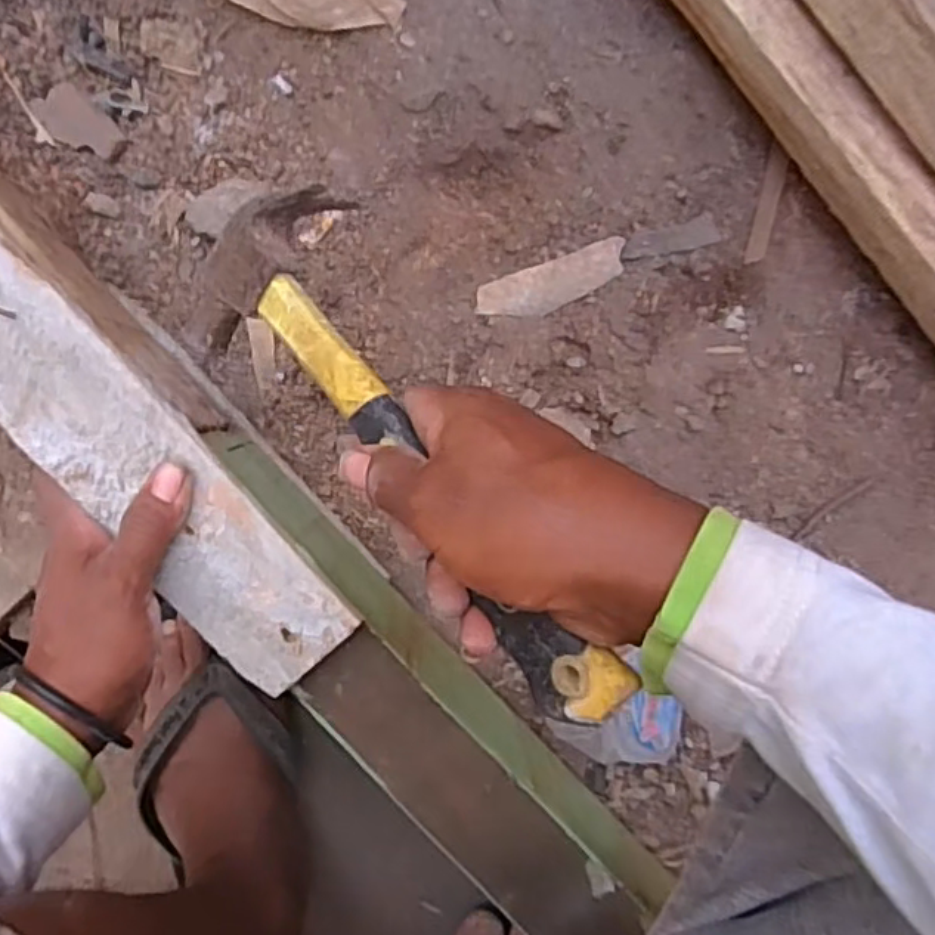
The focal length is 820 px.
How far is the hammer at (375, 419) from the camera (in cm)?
33.2
